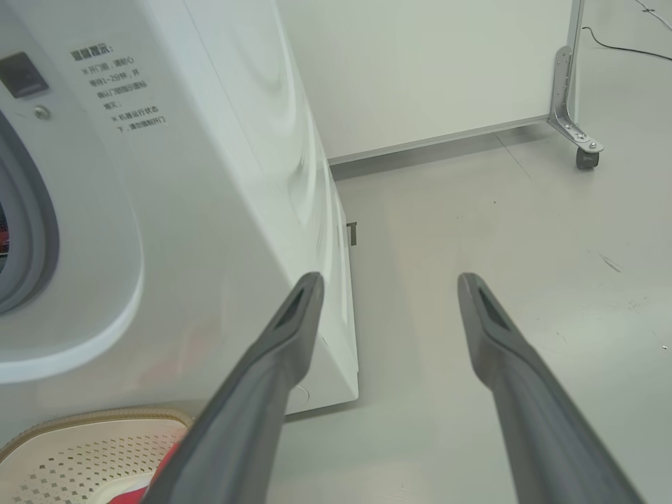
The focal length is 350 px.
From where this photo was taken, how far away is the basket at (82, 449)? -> The camera is 0.422 m from the basket at (82, 449).
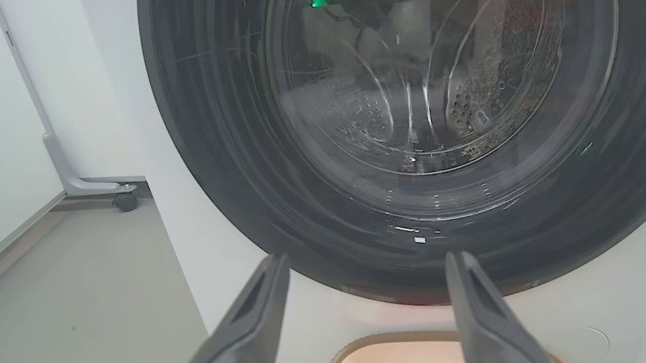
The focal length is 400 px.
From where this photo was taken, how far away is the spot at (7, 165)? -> The camera is 0.956 m from the spot at (7, 165).
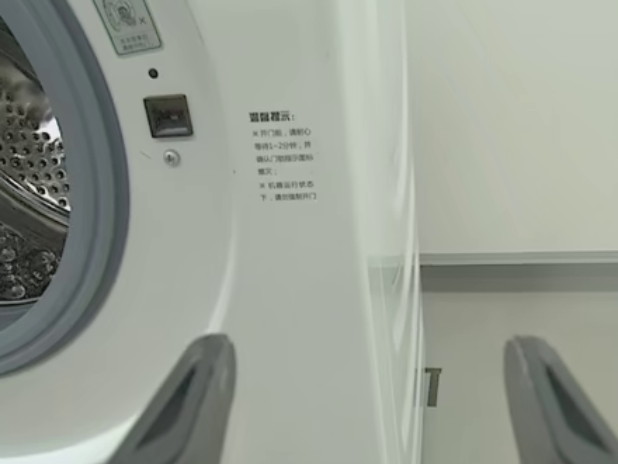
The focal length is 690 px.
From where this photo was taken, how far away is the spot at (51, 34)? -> The camera is 0.343 m from the spot at (51, 34).
